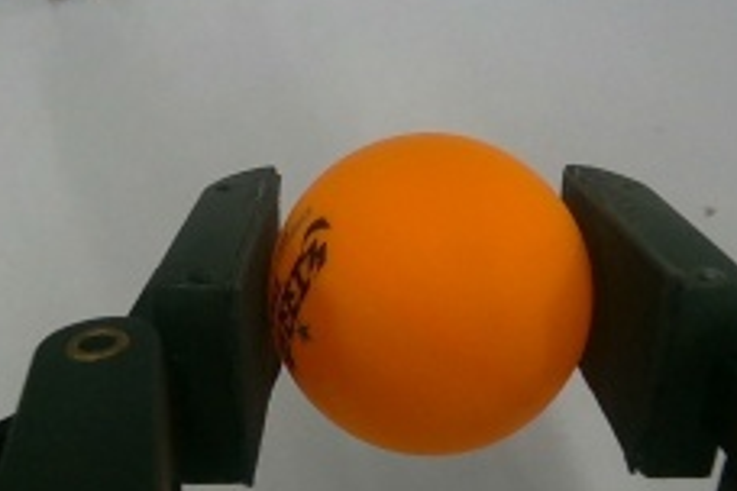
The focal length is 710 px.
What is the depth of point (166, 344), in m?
0.078
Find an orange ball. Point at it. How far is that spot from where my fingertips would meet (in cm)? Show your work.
Where the fingertips would meet: at (426, 279), depth ≈ 11.2 cm
Orange ball: at (428, 318), depth ≈ 8.2 cm
Ahead = object depth − fingertip depth = 8.2 − 11.2 = -3.0 cm
Right of the fingertips ≈ -0.2 cm
Down from the fingertips ≈ 0.3 cm
Total distance = √(ahead² + right² + down²) = √((-3.0)² + (-0.2)² + 0.3²) = 3.0 cm
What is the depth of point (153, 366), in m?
0.069
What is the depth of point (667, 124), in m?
0.165
